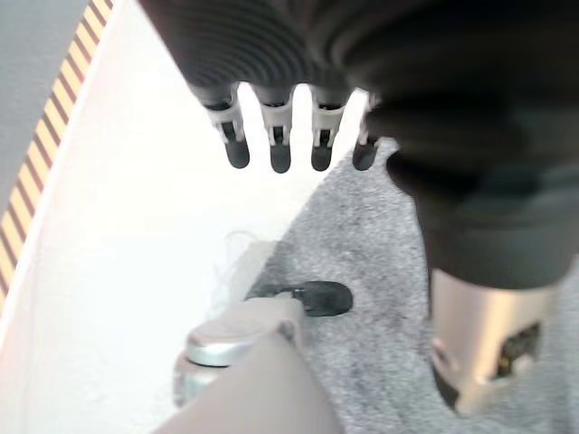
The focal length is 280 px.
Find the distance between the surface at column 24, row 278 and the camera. From the viewpoint of this photo, the surface at column 24, row 278 is 64.1 cm away.
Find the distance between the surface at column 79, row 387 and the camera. From the viewpoint of this photo, the surface at column 79, row 387 is 58.7 cm away.
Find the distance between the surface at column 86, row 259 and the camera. From the viewpoint of this photo, the surface at column 86, row 259 is 64.4 cm away.
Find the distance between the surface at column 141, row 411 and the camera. From the viewpoint of this photo, the surface at column 141, row 411 is 57.3 cm away.
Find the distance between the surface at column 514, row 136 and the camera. From the viewpoint of this photo, the surface at column 514, row 136 is 5.2 cm away.
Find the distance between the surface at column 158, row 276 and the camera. From the viewpoint of this photo, the surface at column 158, row 276 is 62.7 cm away.
